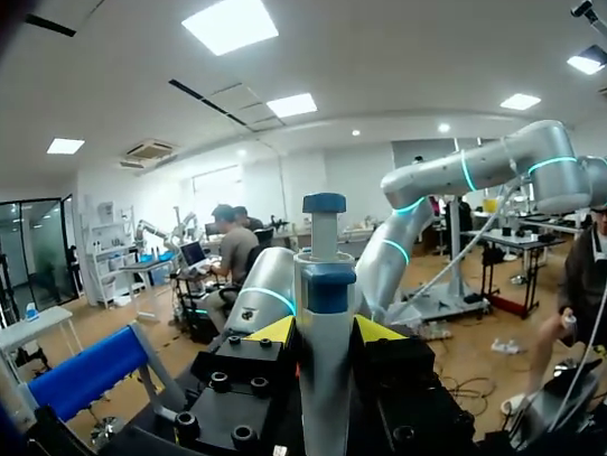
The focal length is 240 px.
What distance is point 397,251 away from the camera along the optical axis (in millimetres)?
463

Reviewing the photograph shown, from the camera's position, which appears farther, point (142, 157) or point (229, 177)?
point (229, 177)

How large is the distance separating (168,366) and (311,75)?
10.685ft

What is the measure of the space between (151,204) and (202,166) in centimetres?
152.3

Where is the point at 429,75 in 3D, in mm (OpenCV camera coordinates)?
(1483, -1870, 2149)

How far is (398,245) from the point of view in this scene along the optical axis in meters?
0.467

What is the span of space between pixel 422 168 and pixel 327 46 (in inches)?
76.93

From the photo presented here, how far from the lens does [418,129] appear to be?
13.368ft

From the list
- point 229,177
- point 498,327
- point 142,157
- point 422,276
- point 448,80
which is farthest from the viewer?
point 229,177

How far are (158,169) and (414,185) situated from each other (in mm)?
5264

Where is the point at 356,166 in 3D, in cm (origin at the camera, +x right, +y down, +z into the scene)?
(118.4, -139.1, 513.8)

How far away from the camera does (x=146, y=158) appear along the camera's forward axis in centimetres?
368.0

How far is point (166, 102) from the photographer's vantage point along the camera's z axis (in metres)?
2.139

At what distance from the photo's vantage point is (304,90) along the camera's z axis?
8.520 feet

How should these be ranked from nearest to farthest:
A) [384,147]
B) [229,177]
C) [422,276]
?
1. [422,276]
2. [384,147]
3. [229,177]

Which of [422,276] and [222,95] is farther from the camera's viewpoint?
[422,276]

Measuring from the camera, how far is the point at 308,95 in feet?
8.861

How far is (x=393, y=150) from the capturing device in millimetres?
4981

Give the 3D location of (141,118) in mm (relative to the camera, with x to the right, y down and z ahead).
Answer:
(-2089, -1378, 2268)

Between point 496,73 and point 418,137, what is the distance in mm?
2944

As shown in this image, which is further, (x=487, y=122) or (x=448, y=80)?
(x=487, y=122)

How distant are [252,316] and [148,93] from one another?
2672 millimetres

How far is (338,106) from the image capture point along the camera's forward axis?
3214 millimetres
